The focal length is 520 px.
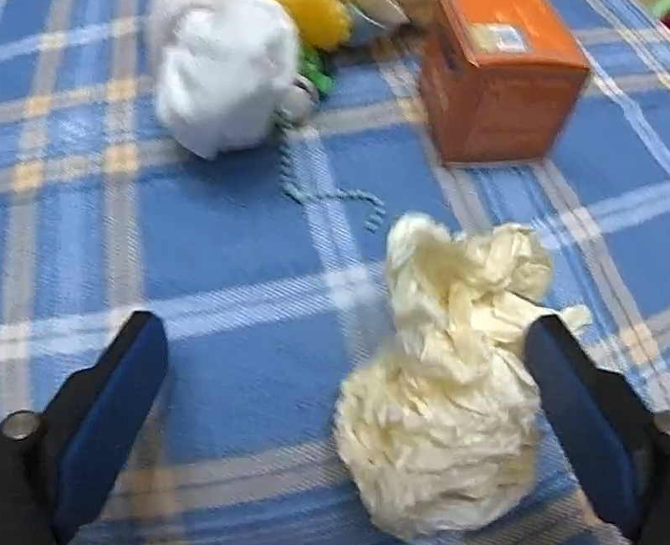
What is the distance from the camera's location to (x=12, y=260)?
146mm

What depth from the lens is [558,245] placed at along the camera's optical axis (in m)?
0.163

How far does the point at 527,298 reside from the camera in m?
0.116

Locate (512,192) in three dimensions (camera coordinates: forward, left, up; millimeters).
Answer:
(173, -63, 27)

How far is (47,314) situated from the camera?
0.139m

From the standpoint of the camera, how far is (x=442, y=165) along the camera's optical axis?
0.580 ft

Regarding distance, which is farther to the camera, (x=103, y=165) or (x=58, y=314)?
(x=103, y=165)

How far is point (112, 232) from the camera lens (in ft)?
0.508

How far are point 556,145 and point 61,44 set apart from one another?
22.5cm

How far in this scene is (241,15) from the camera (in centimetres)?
12.1

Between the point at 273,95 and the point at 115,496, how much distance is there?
116 mm

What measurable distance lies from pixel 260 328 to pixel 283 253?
0.025 m

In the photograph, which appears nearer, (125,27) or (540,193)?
(540,193)

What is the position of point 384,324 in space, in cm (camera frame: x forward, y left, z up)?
(14.7, -1.4, -1.5)

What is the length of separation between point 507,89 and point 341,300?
8.1cm

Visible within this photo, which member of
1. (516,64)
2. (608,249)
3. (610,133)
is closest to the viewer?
(516,64)

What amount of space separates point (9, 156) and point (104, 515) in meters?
0.135

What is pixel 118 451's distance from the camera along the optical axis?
8.8 cm

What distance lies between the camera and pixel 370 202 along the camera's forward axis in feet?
0.549

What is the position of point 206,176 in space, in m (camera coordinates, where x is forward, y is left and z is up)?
(0.168, 0.044, 0.032)

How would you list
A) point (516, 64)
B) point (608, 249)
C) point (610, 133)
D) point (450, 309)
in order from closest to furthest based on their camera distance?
point (450, 309) < point (516, 64) < point (608, 249) < point (610, 133)

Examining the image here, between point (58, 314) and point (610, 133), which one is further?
point (610, 133)

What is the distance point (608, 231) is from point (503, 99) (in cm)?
6.5
